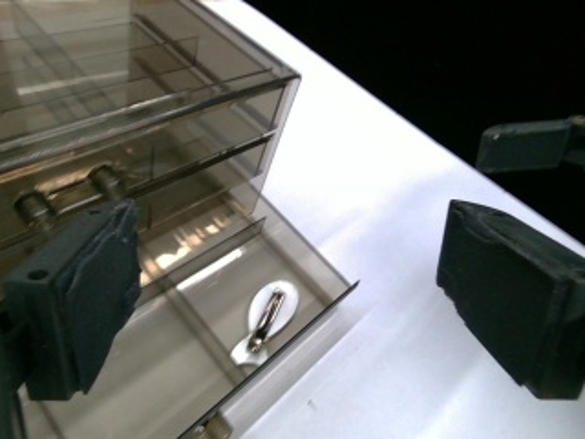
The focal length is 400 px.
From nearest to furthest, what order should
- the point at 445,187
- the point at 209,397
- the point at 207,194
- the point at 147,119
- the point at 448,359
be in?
1. the point at 147,119
2. the point at 209,397
3. the point at 207,194
4. the point at 448,359
5. the point at 445,187

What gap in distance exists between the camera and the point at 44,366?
0.231 feet

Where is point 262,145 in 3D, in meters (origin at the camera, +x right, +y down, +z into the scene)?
(-0.016, -0.039, 0.211)

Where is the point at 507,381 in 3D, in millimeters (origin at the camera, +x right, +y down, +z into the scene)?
(127, 96, 244)

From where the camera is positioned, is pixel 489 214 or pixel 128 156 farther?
pixel 128 156

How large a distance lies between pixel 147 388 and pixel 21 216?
100 millimetres

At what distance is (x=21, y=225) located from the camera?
4.95 inches

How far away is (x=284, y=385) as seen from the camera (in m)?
0.200

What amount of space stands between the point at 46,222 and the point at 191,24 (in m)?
0.144

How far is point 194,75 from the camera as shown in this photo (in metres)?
0.228

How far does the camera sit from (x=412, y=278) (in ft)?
0.895

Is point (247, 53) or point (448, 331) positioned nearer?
point (247, 53)

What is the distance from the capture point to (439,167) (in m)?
0.369

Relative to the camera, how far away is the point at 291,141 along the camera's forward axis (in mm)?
328

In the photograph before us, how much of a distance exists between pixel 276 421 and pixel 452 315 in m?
0.137

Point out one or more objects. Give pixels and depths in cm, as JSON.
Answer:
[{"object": "pulled-out bottom drawer", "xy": [242, 302], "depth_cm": 22.1}]

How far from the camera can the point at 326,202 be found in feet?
0.968

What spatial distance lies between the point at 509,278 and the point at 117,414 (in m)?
0.168
